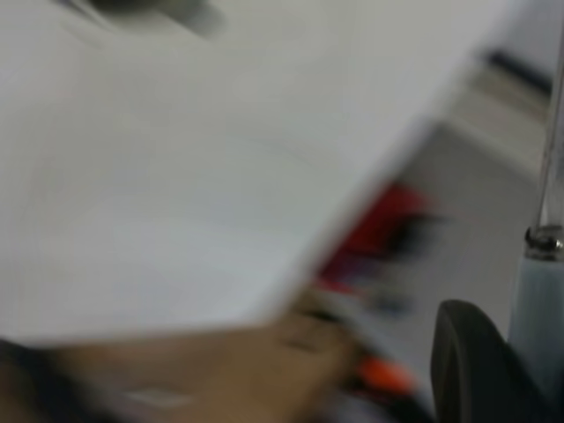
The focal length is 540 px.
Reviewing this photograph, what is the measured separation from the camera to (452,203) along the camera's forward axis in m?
1.618

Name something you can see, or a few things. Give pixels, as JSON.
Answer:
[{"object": "blue spoon", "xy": [539, 299]}]

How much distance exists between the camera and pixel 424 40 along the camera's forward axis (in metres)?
0.670

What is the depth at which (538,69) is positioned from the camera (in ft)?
3.401

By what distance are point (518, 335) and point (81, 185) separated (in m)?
0.382

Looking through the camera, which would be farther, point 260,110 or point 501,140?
point 501,140

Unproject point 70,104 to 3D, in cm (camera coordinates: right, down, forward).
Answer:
(-15.2, -8.0, 38.1)

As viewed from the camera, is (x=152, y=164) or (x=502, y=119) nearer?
(x=152, y=164)

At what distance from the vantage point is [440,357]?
12.4cm

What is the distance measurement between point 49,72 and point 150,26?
7.8cm

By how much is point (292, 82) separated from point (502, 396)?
487mm

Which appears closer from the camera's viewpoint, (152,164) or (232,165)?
(152,164)

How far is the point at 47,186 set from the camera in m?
0.408

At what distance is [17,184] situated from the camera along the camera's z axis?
389 millimetres

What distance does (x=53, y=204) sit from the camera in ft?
1.386

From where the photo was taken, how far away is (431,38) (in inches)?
26.73

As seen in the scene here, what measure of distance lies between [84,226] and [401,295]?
4.414 feet

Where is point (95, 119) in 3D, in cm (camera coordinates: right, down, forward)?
(-14.3, -7.3, 40.4)
